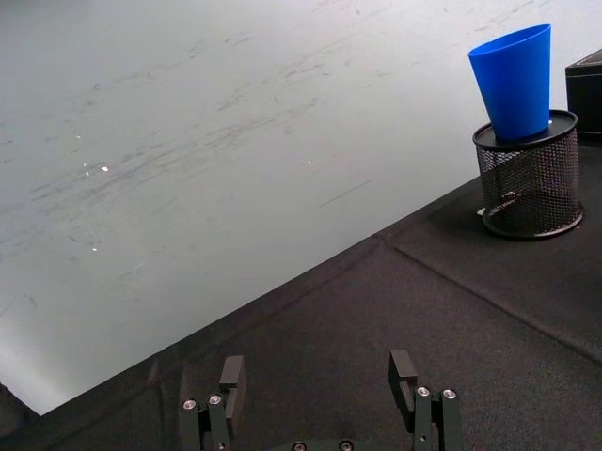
- length (the blue cup): 9 centimeters
